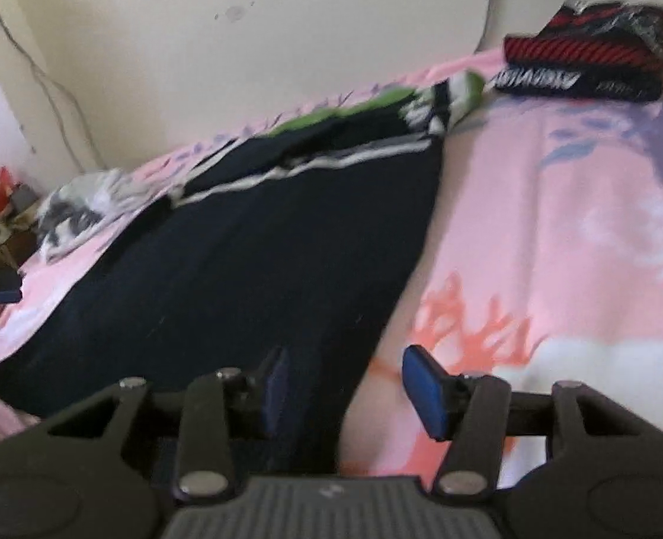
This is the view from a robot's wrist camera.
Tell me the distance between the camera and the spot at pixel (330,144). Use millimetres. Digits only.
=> 452
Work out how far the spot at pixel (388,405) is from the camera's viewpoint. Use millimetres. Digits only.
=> 192
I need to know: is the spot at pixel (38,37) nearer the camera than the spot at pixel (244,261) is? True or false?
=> false
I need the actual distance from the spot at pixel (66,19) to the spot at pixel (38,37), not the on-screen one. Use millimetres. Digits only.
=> 119
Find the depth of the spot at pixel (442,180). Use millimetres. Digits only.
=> 329
